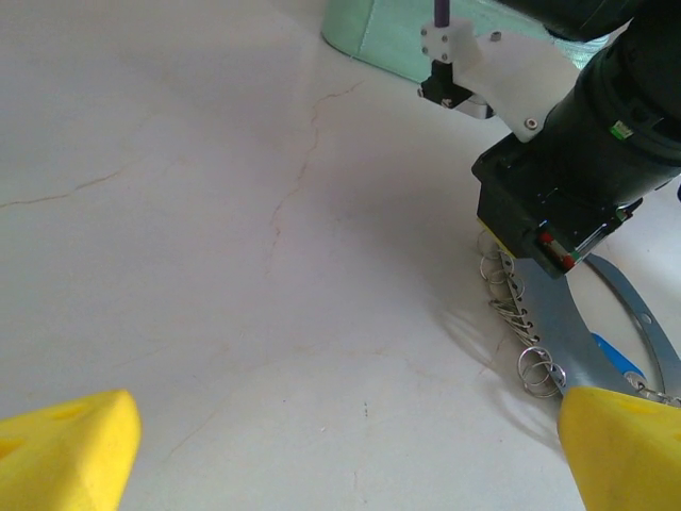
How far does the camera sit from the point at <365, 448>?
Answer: 0.204m.
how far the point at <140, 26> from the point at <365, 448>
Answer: 0.375m.
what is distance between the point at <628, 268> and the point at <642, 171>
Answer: 0.201m.
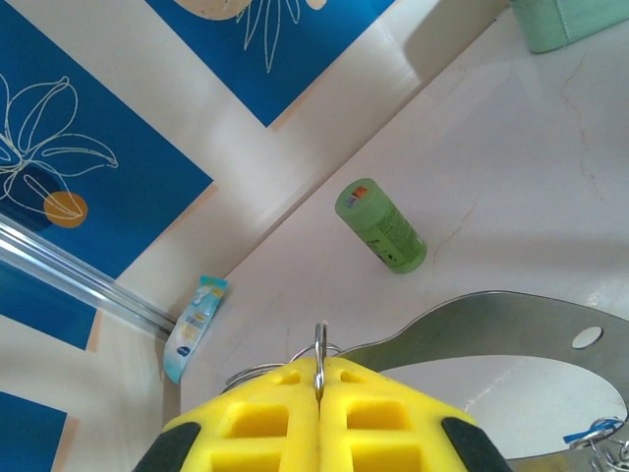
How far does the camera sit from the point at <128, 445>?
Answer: 0.497m.
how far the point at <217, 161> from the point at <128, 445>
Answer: 0.425m.
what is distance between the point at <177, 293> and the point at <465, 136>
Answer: 0.559m.
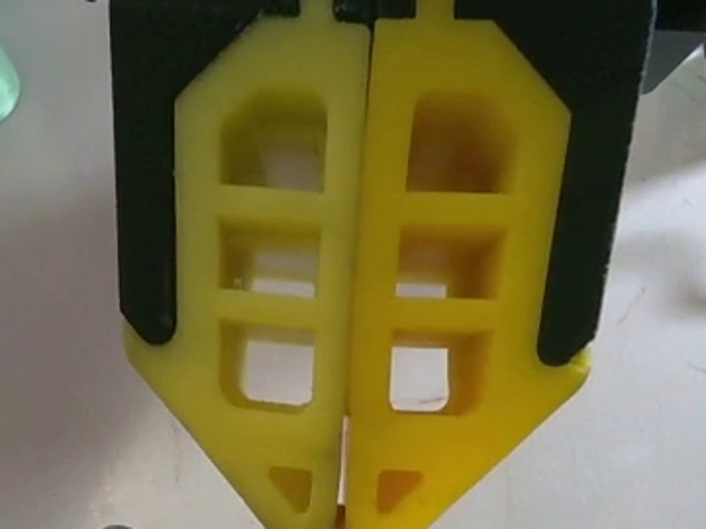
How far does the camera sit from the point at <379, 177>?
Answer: 0.077m.
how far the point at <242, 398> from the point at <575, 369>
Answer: 0.036m.
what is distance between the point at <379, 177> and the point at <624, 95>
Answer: 0.024m.
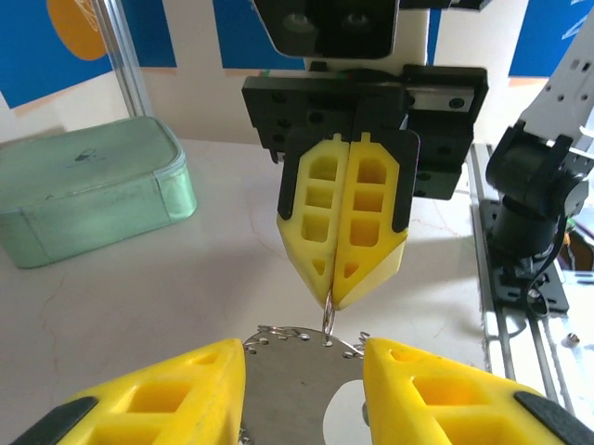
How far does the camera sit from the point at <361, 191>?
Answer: 0.137m.
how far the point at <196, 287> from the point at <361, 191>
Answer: 0.332m.
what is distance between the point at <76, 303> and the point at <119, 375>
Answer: 0.127m.
